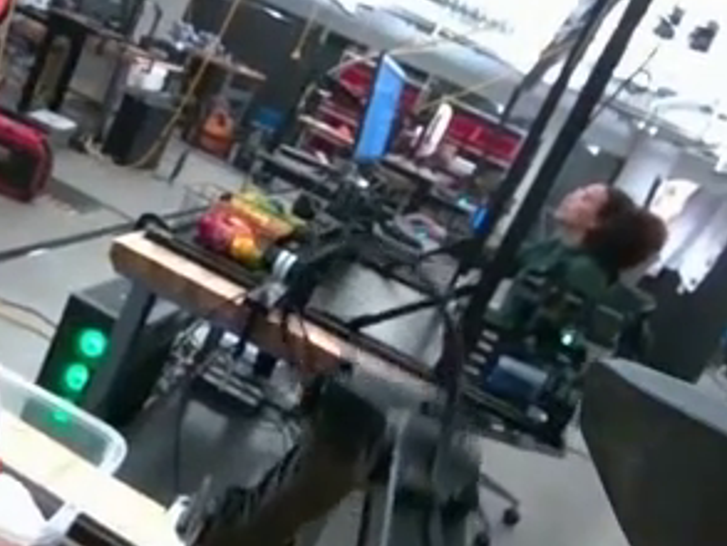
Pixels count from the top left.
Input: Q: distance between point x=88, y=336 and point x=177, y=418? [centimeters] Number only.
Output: 61
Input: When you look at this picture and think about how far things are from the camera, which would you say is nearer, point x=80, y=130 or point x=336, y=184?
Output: point x=336, y=184
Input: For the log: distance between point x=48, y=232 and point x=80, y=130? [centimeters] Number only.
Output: 149
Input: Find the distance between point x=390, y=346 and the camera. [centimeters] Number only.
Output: 191
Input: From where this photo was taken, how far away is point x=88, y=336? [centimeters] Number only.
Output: 215
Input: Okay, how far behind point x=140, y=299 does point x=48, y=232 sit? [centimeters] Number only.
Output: 211
